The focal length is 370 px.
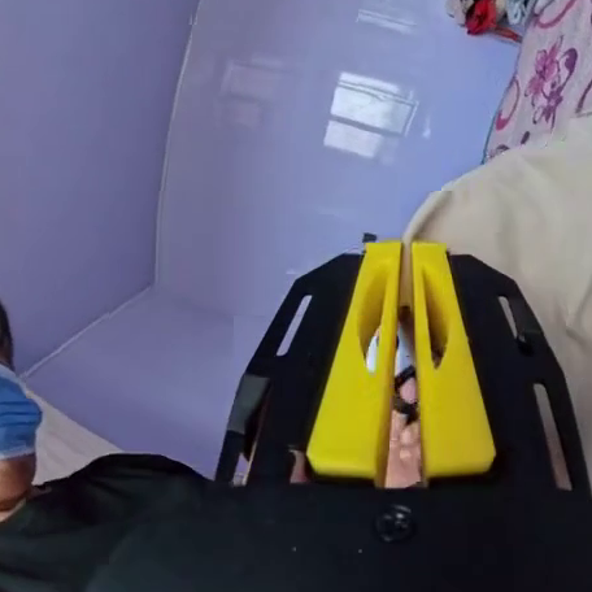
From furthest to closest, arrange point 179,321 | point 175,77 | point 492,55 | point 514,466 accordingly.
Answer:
point 179,321 → point 175,77 → point 492,55 → point 514,466

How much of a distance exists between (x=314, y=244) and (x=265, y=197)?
0.511 metres

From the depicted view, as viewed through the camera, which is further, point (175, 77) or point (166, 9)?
point (175, 77)

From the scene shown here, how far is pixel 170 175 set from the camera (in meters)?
2.911

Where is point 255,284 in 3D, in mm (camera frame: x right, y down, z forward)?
(-336, -85, 3031)

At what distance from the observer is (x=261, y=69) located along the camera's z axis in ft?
7.822

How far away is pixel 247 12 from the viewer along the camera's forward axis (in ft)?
7.421

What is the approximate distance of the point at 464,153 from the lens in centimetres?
217.5

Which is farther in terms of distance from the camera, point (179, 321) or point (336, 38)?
point (179, 321)

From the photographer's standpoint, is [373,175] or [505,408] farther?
[373,175]

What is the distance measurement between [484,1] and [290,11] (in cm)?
137.9

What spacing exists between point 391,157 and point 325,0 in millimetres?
1260

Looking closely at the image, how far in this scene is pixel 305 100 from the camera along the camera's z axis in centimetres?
237.3

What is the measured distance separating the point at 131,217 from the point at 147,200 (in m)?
0.204

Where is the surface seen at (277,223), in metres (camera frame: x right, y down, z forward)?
(-0.154, -0.535, 2.776)

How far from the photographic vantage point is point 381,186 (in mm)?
2437

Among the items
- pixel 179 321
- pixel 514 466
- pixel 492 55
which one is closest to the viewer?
pixel 514 466

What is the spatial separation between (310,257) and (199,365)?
1141mm

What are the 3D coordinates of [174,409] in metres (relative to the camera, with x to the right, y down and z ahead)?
(-0.790, 0.713, 2.298)

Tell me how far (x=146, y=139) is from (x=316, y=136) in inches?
50.87

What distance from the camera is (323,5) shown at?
2086mm

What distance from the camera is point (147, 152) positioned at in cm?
263.2

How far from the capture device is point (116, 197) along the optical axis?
2.527 meters
